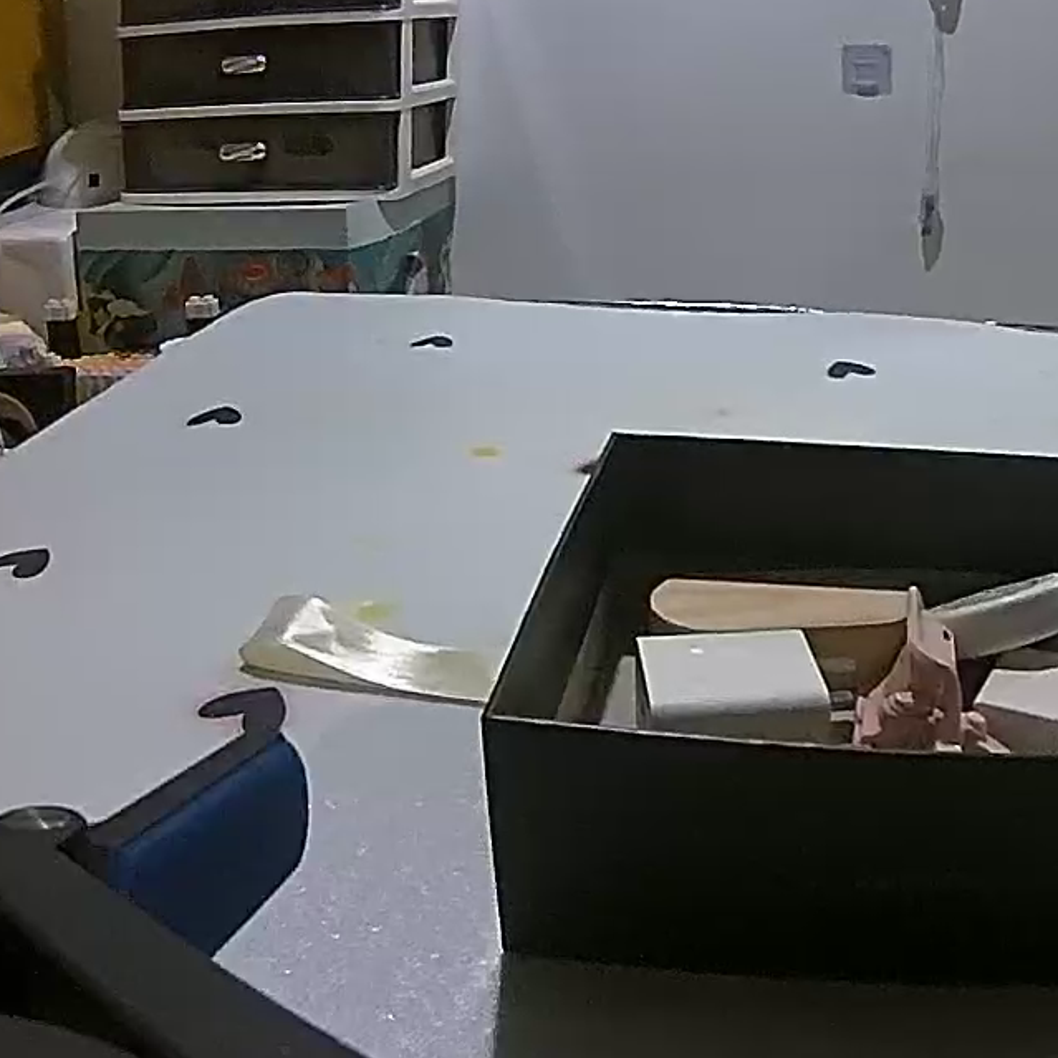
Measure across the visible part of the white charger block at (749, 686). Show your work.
True span ≈ 5.1 cm
Opposite edges: (643, 686), (827, 686)
Span in pixels = 827 - 643 = 184 px
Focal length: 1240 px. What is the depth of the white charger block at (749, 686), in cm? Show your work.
Distance = focal length * true span / span in pixels = 1240 * 5.1 / 184 = 34.4 cm
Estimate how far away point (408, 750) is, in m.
0.35
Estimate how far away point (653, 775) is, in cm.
25.2
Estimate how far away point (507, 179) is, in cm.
140.5
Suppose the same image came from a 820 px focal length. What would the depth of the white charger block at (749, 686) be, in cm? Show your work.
Distance = focal length * true span / span in pixels = 820 * 5.1 / 184 = 22.7 cm
